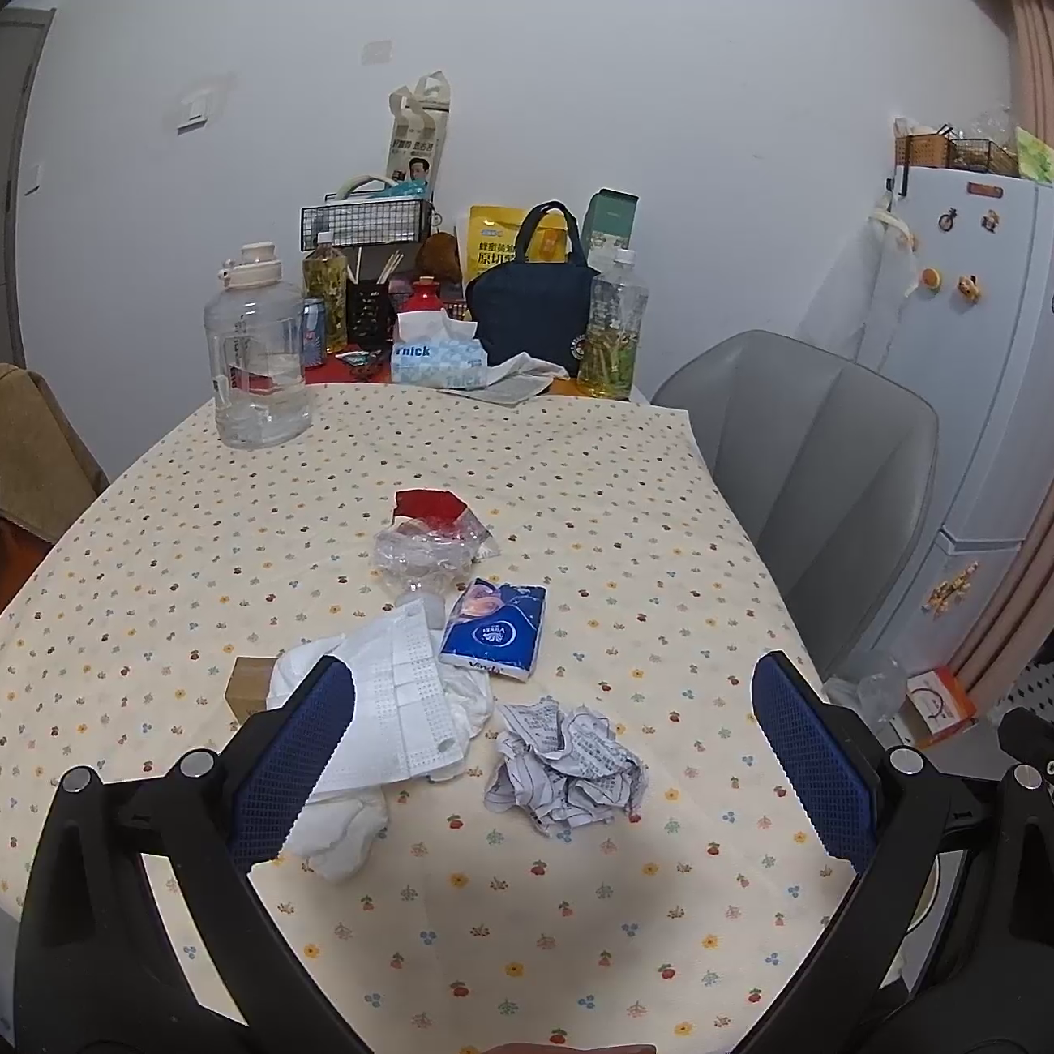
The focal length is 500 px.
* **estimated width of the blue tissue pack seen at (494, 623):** 0.058 m
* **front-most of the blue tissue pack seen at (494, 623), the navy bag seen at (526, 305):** The blue tissue pack
